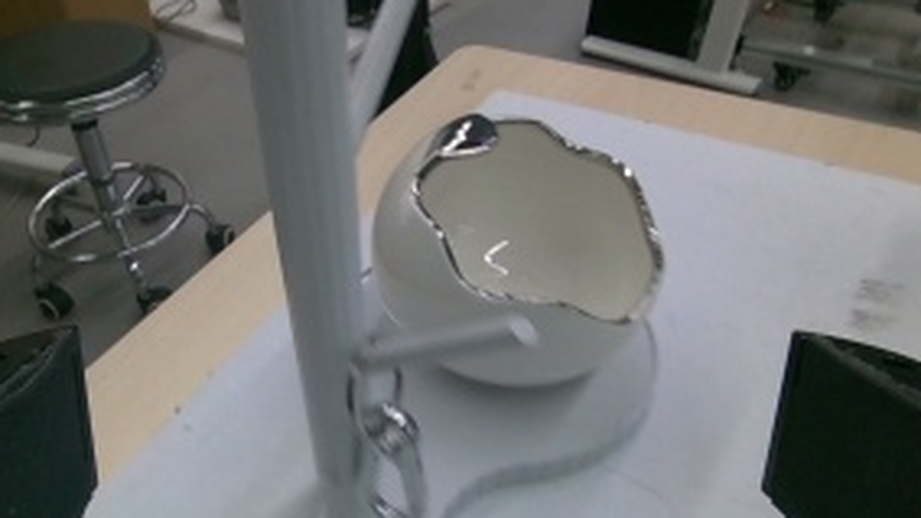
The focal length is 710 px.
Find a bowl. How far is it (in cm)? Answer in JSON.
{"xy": [512, 226], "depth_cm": 35.9}
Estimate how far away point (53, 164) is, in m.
1.572
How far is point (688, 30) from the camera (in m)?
1.955
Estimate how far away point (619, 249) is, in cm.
34.4
